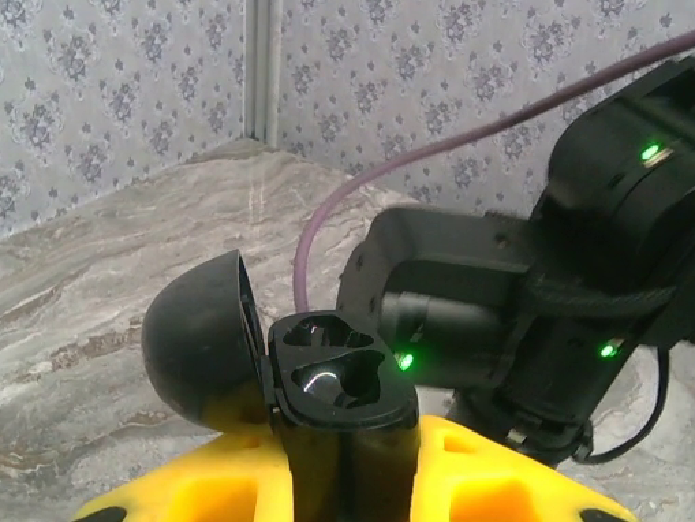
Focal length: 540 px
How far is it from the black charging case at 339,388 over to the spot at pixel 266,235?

22.2 inches

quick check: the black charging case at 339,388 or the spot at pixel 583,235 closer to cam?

The black charging case at 339,388

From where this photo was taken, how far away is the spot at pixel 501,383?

8.5 inches

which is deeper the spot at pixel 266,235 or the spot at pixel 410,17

The spot at pixel 410,17

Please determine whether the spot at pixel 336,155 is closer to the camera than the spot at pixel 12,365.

No

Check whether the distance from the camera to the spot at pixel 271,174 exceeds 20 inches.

Yes

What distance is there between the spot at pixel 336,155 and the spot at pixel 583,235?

28.6 inches

